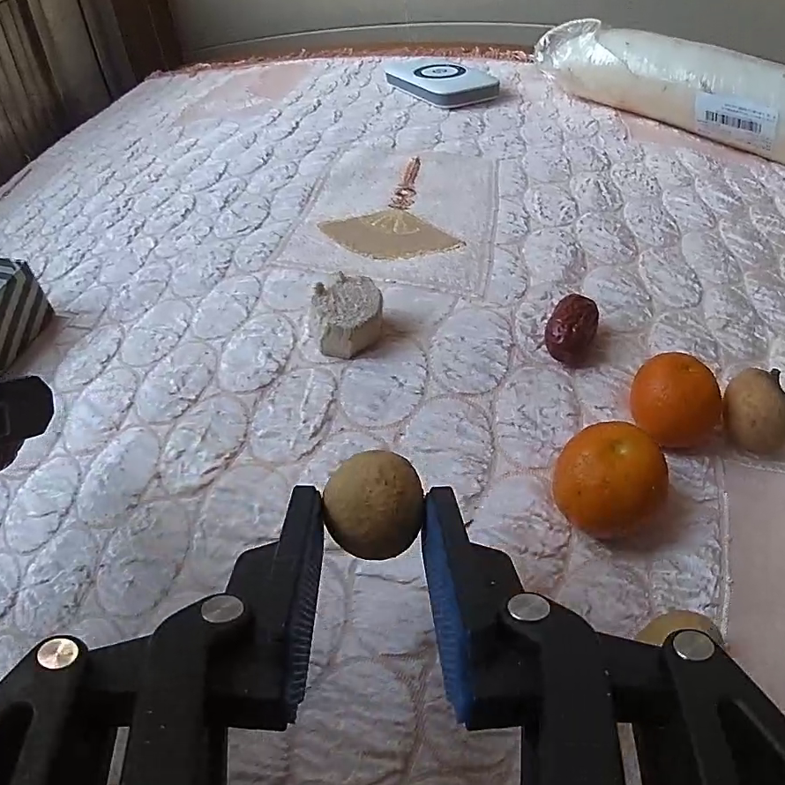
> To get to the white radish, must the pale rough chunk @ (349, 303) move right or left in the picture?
right
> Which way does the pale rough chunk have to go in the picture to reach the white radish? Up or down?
up
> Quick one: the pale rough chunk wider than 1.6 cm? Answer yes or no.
Yes.
